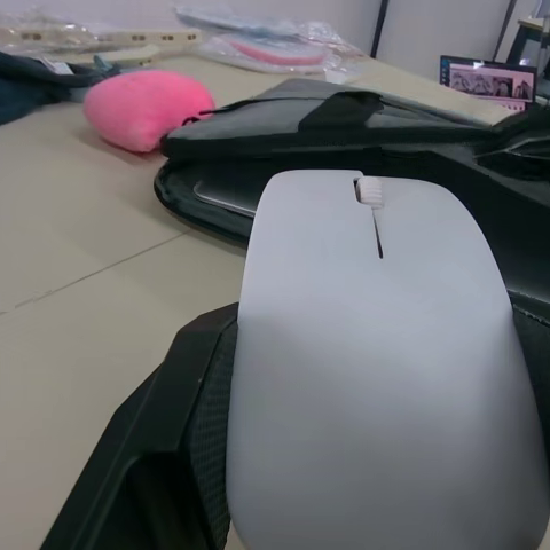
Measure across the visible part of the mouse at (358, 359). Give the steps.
Physical span: about 5.2 cm
Edges: (234, 359), (524, 359)
Apparent span = 524 - 234 = 290 px
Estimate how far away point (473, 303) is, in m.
0.089
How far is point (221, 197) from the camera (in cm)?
28.5
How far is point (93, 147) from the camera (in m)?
0.378
